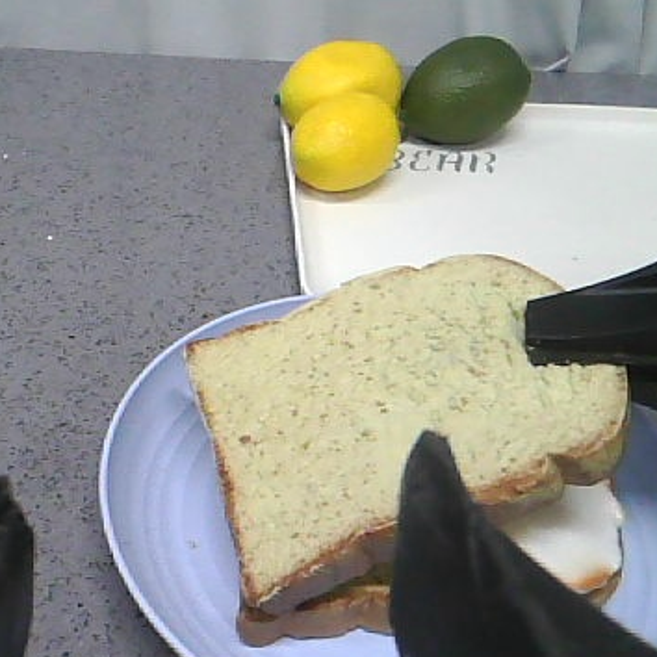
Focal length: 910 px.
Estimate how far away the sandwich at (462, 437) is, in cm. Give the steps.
Actual span: about 13.7 cm
Edges: (221, 481), (628, 407)
Span in pixels = sqrt((628 - 221)^2 + (481 - 407)^2) = 414 px
Depth = focal length * actual span / span in pixels = 910 * 13.7 / 414 = 30.1 cm
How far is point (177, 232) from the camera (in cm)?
52.3
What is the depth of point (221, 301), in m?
0.473
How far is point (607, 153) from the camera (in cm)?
61.9
